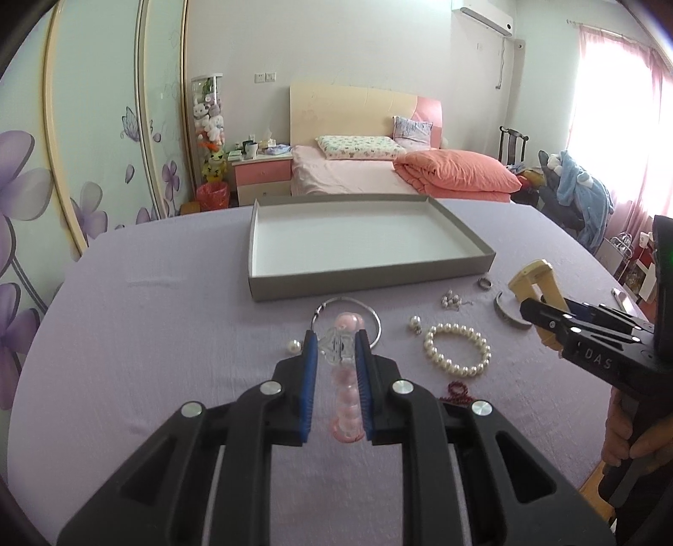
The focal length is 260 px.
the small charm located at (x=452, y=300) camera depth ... 11.5 inches.
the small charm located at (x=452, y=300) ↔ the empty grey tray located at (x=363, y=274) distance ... 4.5 inches.
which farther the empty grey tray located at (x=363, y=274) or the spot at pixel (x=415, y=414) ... The empty grey tray located at (x=363, y=274).
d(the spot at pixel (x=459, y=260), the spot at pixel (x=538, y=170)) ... 98.2 inches.
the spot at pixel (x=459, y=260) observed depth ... 12.0 inches.
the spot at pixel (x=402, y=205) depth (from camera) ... 18.6 inches.
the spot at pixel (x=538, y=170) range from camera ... 70.1 inches.
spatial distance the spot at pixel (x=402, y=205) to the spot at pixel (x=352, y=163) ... 54.5 inches.
